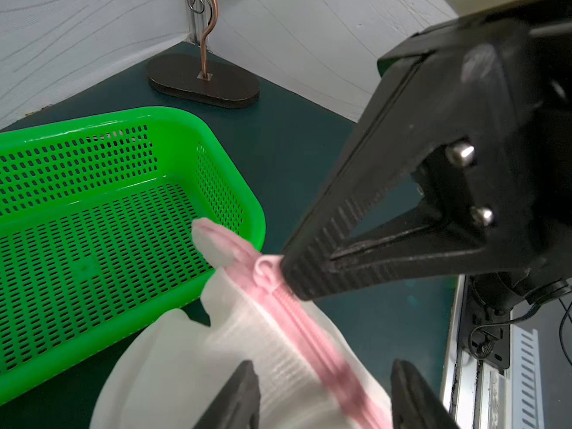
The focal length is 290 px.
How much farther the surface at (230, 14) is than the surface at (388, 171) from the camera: 0.612 m.
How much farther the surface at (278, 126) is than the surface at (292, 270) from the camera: 0.497 m.
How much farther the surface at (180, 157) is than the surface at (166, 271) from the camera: 0.065 m.
